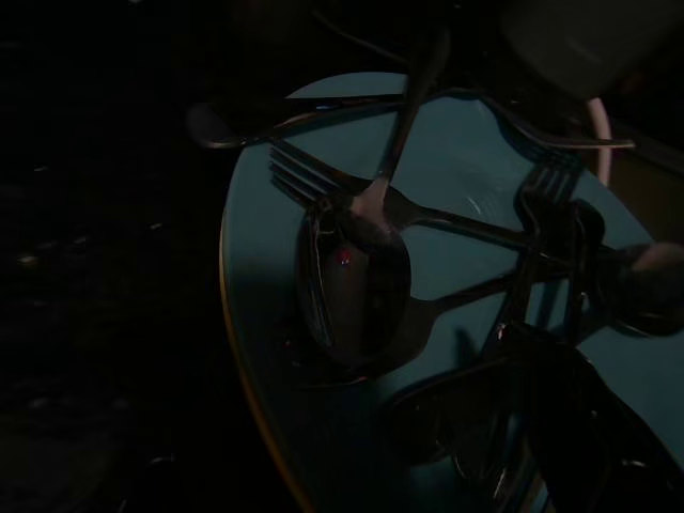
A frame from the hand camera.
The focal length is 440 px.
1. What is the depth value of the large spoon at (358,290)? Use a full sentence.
The large spoon at (358,290) sits 12.2 centimeters from the camera.
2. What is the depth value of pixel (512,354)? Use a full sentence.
Pixel (512,354) sits 10.0 centimeters from the camera.
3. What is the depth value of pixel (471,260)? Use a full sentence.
Pixel (471,260) sits 16.7 centimeters from the camera.
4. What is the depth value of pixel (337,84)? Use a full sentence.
Pixel (337,84) sits 16.0 centimeters from the camera.
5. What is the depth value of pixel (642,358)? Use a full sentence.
Pixel (642,358) sits 17.9 centimeters from the camera.
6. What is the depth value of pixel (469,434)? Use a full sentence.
Pixel (469,434) sits 11.0 centimeters from the camera.
